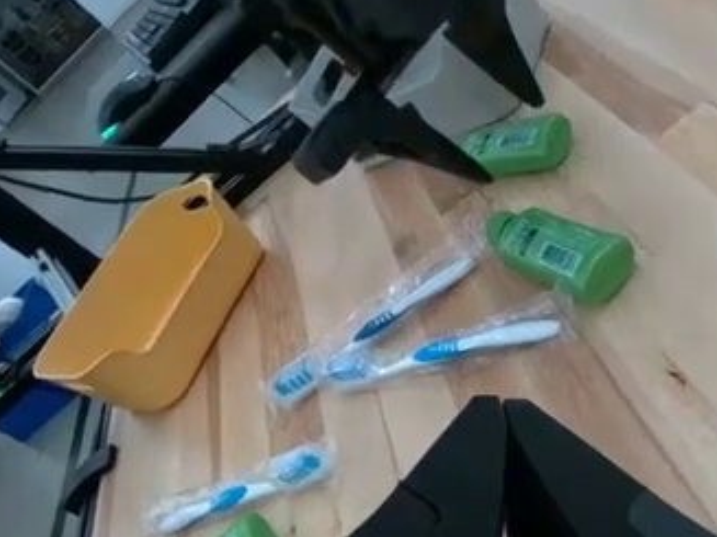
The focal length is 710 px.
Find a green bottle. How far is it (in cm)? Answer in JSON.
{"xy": [573, 257], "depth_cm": 36.1}
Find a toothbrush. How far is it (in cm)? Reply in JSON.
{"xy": [354, 369], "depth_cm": 44.6}
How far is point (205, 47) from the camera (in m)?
1.08
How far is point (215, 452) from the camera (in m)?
0.51
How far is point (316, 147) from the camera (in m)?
0.36
